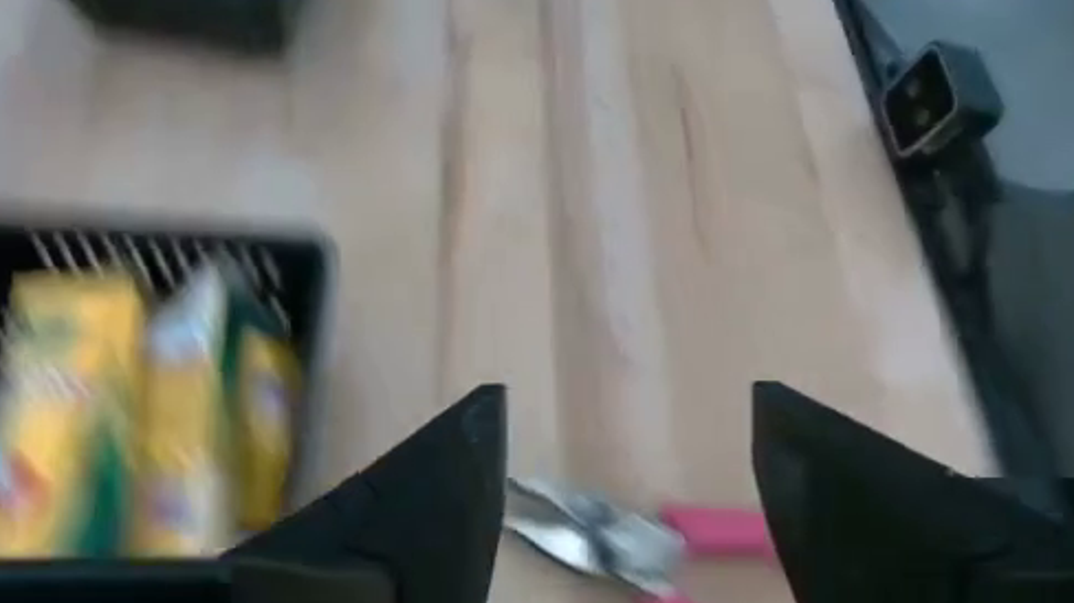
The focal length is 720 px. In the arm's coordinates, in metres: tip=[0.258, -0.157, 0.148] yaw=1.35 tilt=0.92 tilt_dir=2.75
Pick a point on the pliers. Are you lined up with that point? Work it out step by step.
Pliers: at (623, 546)
Going straight down, the gripper lands at: (484, 581)
Gap right in the picture ≈ 0.047 m
Gap up in the picture ≈ 0.011 m
Picture right, in the arm's axes = (cos(yaw), sin(yaw)) = (cos(1.35), sin(1.35)) = (0.219, 0.976)
Picture up, in the arm's axes = (-sin(yaw), cos(yaw)) = (-0.976, 0.219)
Move = gap right × picture right + gap up × picture up = 0.047 × (0.219, 0.976) + 0.011 × (-0.976, 0.219) = (0.000, 0.048) m
Goal = tip + move = (0.258, -0.157) + (0.000, 0.048) = (0.258, -0.109) m
Distance to move = √(0.000² + 0.048²) = 0.048 m
Lined up (within 0.02 m)? 0.048 ≥ 0.02, so no
